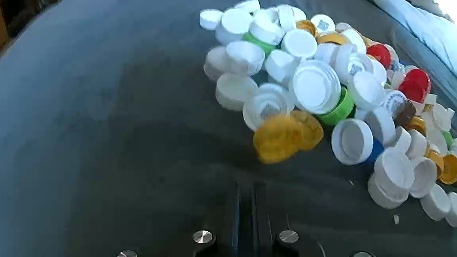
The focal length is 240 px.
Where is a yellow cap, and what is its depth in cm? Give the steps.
Location: (282, 135)
Edges: (254, 147), (303, 128)
Size in pixels = sqrt((303 - 254)^2 + (147 - 128)^2) = 53 px
Actual size: about 3.4 cm
Distance = focal length * actual size / size in pixels = 240 * 3.4 / 53 = 15.4 cm
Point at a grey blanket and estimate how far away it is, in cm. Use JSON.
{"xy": [102, 106], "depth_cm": 14.6}
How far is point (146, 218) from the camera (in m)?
0.11
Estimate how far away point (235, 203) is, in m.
0.11
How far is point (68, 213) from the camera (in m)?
0.10
